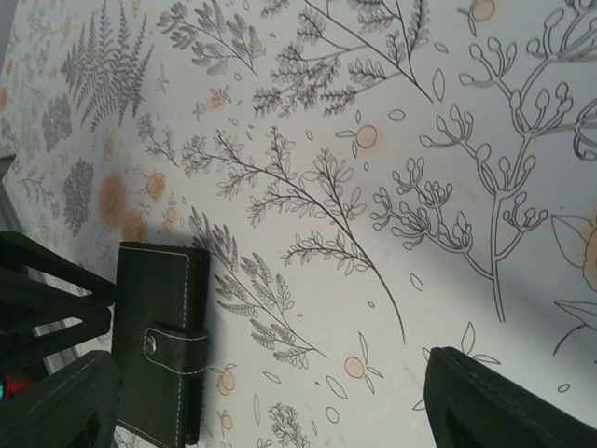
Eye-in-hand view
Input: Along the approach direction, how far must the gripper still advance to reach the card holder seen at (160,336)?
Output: Close to 0.091 m.
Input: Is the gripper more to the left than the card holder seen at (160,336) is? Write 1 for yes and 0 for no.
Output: 0
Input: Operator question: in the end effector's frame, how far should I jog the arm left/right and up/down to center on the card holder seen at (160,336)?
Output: You'd move 0.061 m to the left and 0.069 m down.
